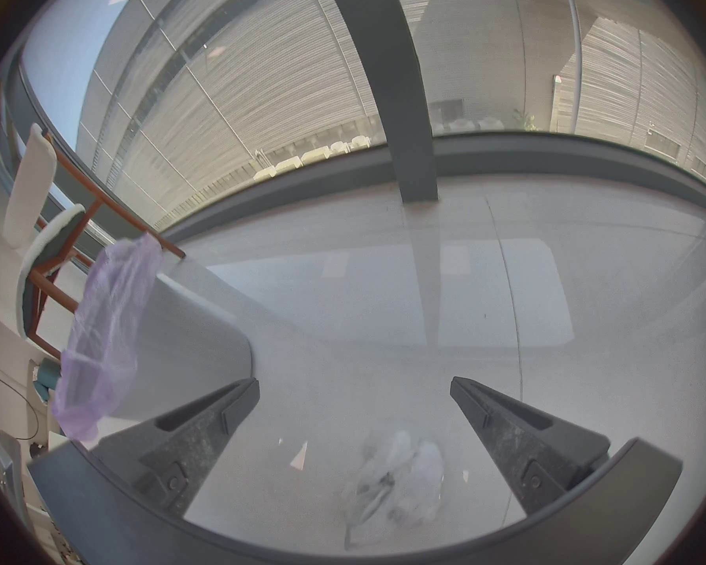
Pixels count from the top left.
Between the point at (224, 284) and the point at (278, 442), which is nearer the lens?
the point at (278, 442)
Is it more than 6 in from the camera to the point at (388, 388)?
yep
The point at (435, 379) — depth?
7.0 in
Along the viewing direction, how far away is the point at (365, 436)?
6.8 in
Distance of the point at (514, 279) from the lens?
7.3 in
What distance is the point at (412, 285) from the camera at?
9.2 in
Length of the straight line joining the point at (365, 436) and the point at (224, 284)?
15.3 in
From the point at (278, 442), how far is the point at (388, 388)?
6.1 in
